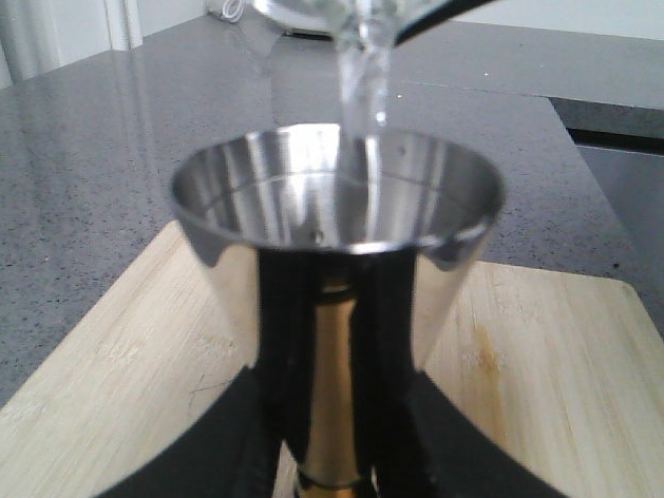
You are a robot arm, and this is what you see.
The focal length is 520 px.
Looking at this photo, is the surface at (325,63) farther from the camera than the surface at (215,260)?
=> Yes
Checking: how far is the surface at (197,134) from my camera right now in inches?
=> 20.0 in
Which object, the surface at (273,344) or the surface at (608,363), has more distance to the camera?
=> The surface at (608,363)
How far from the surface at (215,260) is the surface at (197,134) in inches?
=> 18.6 in
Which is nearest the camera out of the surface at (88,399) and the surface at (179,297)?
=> The surface at (88,399)
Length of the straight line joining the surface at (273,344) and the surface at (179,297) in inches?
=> 8.3 in
